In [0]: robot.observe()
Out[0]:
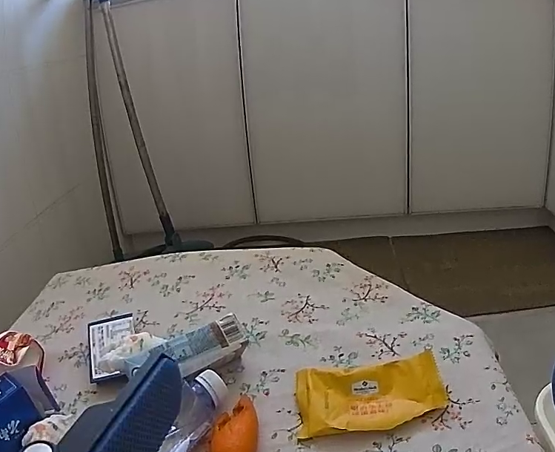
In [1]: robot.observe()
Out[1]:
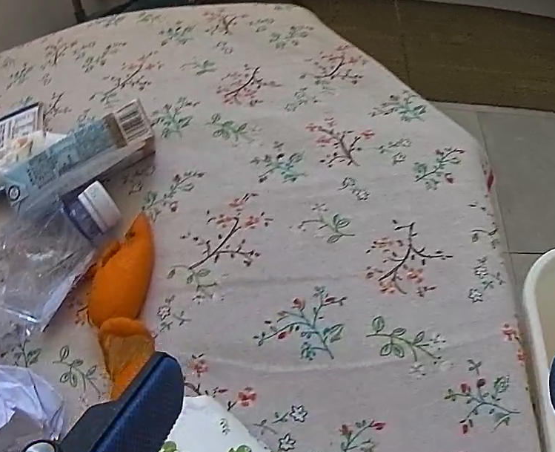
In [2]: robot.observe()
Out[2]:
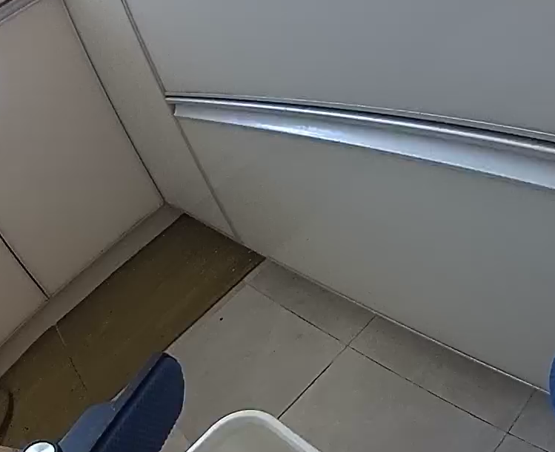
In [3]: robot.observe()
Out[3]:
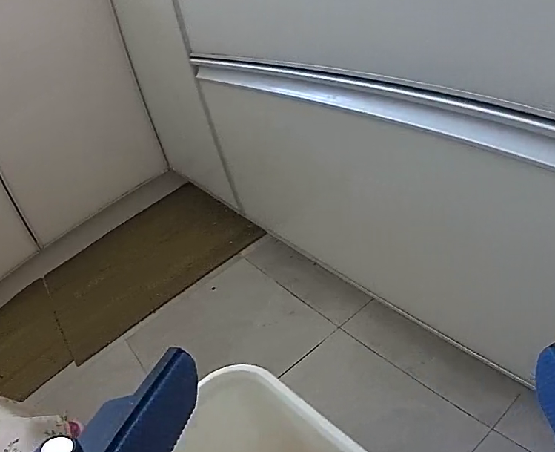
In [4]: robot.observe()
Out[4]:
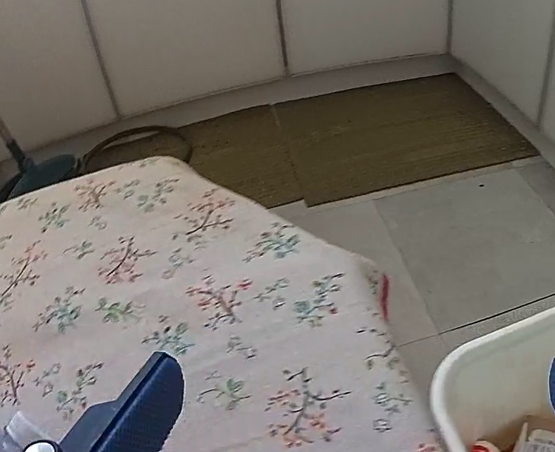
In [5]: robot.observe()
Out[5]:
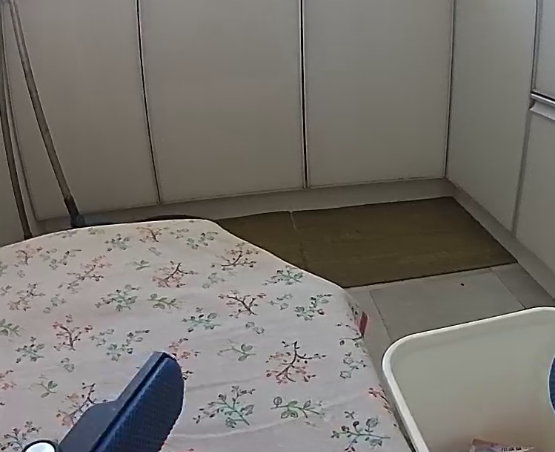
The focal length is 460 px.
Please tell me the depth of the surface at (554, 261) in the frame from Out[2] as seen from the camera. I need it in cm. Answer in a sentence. Along the camera's viewing axis, the surface at (554, 261) in the frame from Out[2] is 31.6 cm out.
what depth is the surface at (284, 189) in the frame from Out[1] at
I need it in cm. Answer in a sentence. The range from the camera to the surface at (284, 189) in the frame from Out[1] is 32.8 cm.
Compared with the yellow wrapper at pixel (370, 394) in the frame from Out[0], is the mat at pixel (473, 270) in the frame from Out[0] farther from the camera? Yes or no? Yes
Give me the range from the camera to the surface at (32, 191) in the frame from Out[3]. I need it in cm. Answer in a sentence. Seen from the camera, the surface at (32, 191) in the frame from Out[3] lies at a depth of 100.1 cm.
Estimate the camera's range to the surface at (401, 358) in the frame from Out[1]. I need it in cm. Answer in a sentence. From where the picture was taken, the surface at (401, 358) in the frame from Out[1] is about 24.8 cm away.
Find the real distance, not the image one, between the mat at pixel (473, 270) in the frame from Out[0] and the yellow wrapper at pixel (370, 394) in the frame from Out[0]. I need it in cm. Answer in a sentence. Taking depth into account, the mat at pixel (473, 270) in the frame from Out[0] and the yellow wrapper at pixel (370, 394) in the frame from Out[0] are 77.6 cm apart.
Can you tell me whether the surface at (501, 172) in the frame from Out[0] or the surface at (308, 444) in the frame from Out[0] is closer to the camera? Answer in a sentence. Between the surface at (501, 172) in the frame from Out[0] and the surface at (308, 444) in the frame from Out[0], the one more in the foreground is the surface at (308, 444) in the frame from Out[0].
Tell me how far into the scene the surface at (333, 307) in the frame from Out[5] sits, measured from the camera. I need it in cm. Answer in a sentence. The camera sees the surface at (333, 307) in the frame from Out[5] at a depth of 47.9 cm.
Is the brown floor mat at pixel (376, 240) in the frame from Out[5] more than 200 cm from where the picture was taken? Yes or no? No
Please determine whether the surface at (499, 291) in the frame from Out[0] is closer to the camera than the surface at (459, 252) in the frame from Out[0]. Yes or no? Yes
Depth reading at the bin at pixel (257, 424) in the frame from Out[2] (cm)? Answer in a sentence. Measured from the camera, the bin at pixel (257, 424) in the frame from Out[2] is 37.3 cm away.
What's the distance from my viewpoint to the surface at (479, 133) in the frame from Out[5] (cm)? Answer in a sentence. The surface at (479, 133) in the frame from Out[5] is at a depth of 102.8 cm.
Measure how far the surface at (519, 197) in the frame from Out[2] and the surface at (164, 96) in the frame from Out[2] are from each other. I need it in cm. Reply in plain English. Straight-line distance, the surface at (519, 197) in the frame from Out[2] to the surface at (164, 96) in the frame from Out[2]: 60.8 cm.
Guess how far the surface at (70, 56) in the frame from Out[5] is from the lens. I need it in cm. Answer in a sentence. By my estimate, the surface at (70, 56) in the frame from Out[5] is 104.1 cm from the camera.
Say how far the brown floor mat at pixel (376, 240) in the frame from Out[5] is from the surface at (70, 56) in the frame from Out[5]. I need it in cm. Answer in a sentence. The estimated distance from the surface at (70, 56) in the frame from Out[5] to the brown floor mat at pixel (376, 240) in the frame from Out[5] is 93.1 cm.
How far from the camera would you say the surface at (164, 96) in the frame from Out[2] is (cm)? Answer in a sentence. The z-distance from the camera to the surface at (164, 96) in the frame from Out[2] is 74.3 cm.
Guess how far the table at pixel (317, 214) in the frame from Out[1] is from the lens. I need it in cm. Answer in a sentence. The table at pixel (317, 214) in the frame from Out[1] has a depth from the camera of 31.5 cm.
